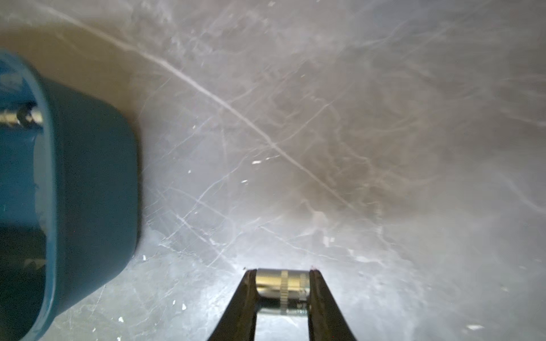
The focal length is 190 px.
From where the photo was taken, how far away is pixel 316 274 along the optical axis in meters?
0.088

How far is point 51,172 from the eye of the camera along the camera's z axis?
0.100m

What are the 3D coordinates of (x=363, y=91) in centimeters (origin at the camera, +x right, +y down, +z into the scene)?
(6.4, -5.5, 14.1)

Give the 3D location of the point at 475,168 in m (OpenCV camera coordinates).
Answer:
(0.136, -0.002, 0.132)

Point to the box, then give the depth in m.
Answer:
(94,177), 0.125 m

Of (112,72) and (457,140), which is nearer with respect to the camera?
(457,140)

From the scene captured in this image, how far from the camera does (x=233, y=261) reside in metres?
0.159

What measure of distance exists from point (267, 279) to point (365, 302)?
0.103m

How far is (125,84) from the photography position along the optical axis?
0.558 ft

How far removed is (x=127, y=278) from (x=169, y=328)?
0.185ft

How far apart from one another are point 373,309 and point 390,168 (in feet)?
0.323

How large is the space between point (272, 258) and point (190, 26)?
191 mm

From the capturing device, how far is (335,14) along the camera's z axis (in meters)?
0.143

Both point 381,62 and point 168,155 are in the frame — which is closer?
point 381,62

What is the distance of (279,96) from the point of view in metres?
0.150

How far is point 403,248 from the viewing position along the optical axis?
13.9cm

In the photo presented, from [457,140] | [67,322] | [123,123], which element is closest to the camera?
[457,140]

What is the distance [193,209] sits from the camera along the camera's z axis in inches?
6.41
